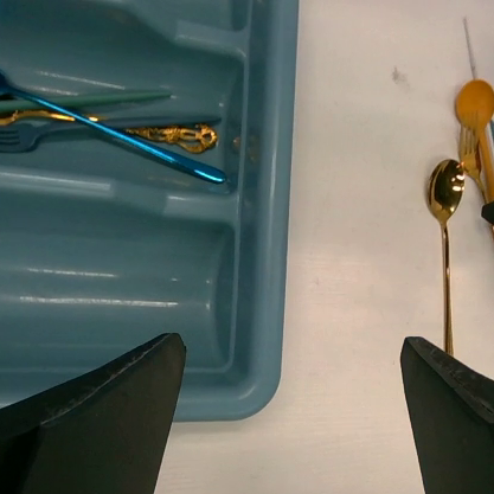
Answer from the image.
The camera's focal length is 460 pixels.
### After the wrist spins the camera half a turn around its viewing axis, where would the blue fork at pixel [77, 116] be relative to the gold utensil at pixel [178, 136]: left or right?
right

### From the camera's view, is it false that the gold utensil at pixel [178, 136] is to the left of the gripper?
no

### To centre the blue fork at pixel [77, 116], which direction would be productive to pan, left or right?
left

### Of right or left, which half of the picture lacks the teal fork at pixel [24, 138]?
right

